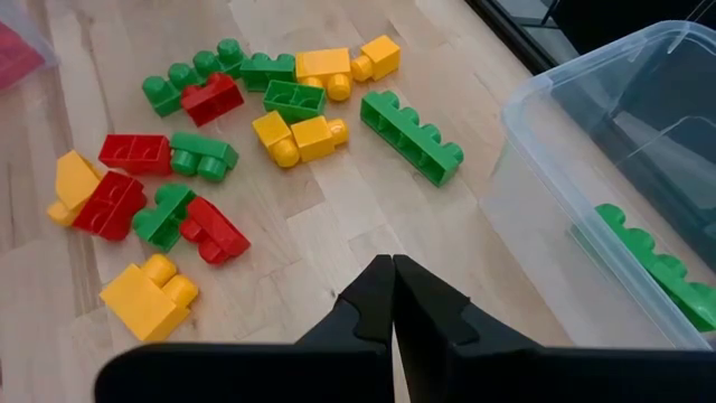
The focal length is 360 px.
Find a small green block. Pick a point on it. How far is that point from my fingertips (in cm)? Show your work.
Where the fingertips would meet: pixel (394, 265), depth ≈ 10.9 cm
Small green block: pixel (297, 100), depth ≈ 39.9 cm
Forward = object depth - fingertip depth = 39.9 - 10.9 = 29.0 cm
Right of the fingertips ≈ -8.0 cm
Down from the fingertips ≈ -13.3 cm
Total distance = sqrt(forward^2 + right^2 + down^2) = sqrt(29.0^2 + (-8.0)^2 + (-13.3)^2) = 32.9 cm
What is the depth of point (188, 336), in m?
0.328
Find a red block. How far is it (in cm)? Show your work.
Position in the image: (207, 230)
Edges: (188, 211), (233, 257)
Size in the image = sqrt((233 - 188)^2 + (257 - 211)^2) = 64 px
Physical size ≈ 6.3 cm
Depth = focal length * physical size / size in the image = 360 * 6.3 / 64 = 35.4 cm
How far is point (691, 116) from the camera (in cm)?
29.4
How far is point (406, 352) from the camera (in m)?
0.086
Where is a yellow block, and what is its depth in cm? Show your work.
Position in the image: (148, 296)
Edges: (125, 270), (178, 323)
Size in the image = sqrt((178 - 125)^2 + (323 - 270)^2) = 75 px
Physical size ≈ 6.8 cm
Depth = focal length * physical size / size in the image = 360 * 6.8 / 75 = 32.6 cm
